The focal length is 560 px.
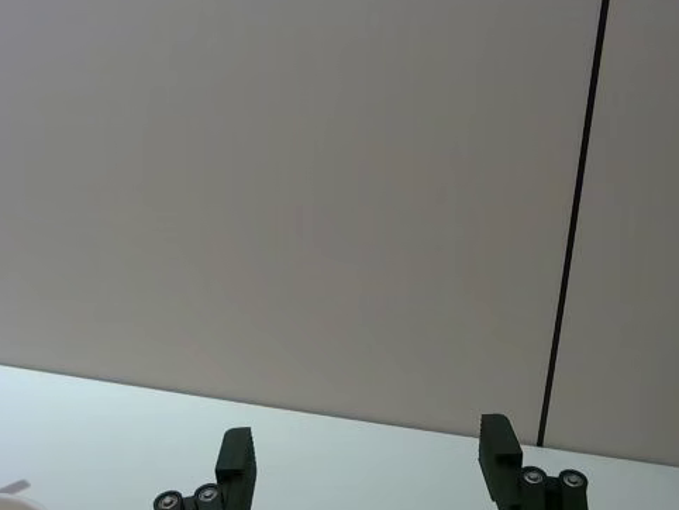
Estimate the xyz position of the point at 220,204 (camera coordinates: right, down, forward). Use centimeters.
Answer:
(-9.0, -3.8, 42.5)

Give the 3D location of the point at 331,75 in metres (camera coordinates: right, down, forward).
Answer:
(-0.005, -0.118, 0.370)

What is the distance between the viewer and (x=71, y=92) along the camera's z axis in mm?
429

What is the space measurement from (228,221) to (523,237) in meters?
0.216

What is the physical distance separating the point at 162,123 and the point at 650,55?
325mm

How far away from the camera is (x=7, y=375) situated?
53.1 cm

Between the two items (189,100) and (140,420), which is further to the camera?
(140,420)

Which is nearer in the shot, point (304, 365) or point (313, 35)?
point (313, 35)

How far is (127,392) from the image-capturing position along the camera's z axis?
0.500 m

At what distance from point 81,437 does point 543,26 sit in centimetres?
44.9

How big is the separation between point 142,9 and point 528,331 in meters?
0.352

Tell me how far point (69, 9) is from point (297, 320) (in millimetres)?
282

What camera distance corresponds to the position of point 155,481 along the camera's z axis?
397mm

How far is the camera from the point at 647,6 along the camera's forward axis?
1.012 feet

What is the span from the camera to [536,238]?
36.7 centimetres

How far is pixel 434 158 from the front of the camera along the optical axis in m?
0.368

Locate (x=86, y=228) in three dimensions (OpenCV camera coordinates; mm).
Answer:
(-211, -22, 468)

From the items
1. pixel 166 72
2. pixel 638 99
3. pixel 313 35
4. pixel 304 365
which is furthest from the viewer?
pixel 304 365

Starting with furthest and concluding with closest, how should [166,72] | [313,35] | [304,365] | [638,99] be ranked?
[304,365] > [166,72] > [313,35] > [638,99]

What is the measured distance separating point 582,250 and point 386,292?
0.138 metres

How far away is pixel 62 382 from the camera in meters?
0.516

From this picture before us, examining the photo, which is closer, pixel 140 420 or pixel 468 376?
pixel 468 376

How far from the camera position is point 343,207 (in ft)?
1.305
